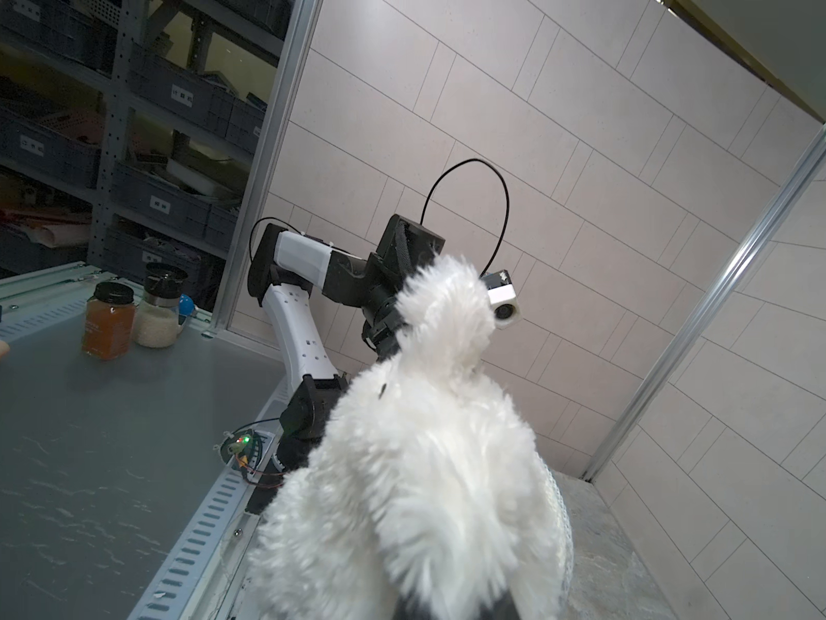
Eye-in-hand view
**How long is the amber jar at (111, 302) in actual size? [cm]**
The real-world length of the amber jar at (111, 302) comes to approximately 11.3 centimetres.

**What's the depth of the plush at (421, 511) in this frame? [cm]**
The plush at (421, 511) has a depth from the camera of 7.4 centimetres.

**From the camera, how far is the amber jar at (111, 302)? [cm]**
Seen from the camera, the amber jar at (111, 302) lies at a depth of 51.8 centimetres.

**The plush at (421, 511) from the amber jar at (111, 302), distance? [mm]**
The plush at (421, 511) and the amber jar at (111, 302) are 668 millimetres apart.

